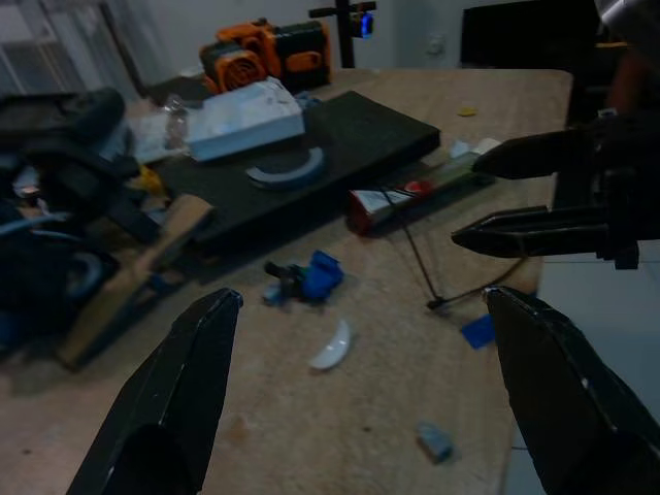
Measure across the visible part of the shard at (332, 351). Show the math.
Physical size ≈ 3.6 cm
Edge pixels: (318, 371), (351, 327)
Size in the image = √((351 − 318)² + (371 − 327)²) = 55 px
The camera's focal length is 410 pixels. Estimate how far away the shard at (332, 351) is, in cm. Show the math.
Distance from the camera = focal length × physical size / size in the image = 410 × 3.6 / 55 = 26.8 cm
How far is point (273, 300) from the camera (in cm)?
29.3
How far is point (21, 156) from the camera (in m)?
0.433
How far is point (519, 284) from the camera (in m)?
0.279
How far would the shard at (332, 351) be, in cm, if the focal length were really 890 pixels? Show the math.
Distance from the camera = focal length × physical size / size in the image = 890 × 3.6 / 55 = 58.3 cm
